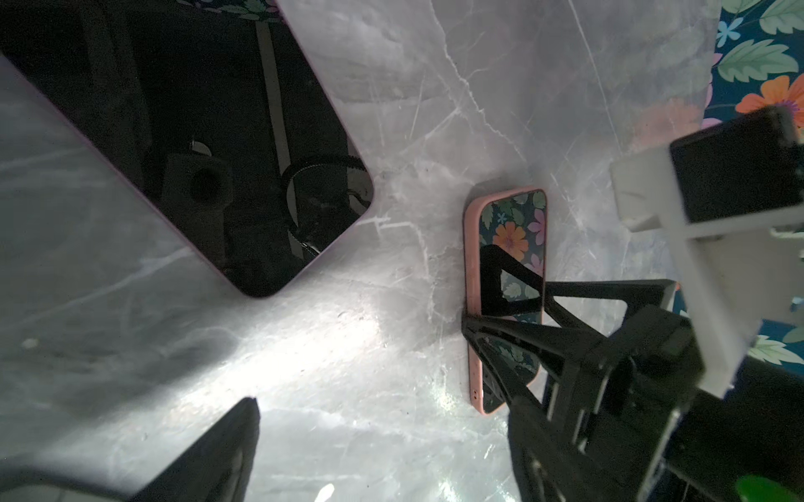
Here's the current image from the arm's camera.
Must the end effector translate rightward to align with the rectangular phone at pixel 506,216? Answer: Yes.
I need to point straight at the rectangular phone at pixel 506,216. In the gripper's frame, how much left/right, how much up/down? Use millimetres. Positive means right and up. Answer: (80, 27)
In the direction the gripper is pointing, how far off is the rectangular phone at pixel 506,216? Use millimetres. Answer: 108
